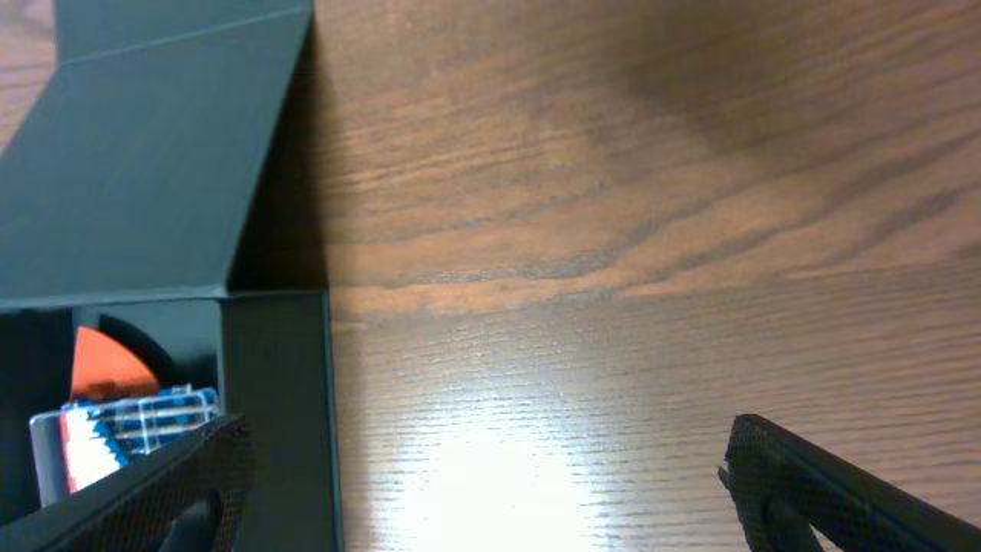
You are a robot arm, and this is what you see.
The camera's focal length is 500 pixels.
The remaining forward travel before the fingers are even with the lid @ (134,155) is 20 centimeters.
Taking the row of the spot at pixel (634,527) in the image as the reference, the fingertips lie above it.
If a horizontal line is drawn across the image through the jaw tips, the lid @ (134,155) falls above it.
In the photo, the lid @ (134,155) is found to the left of the gripper.
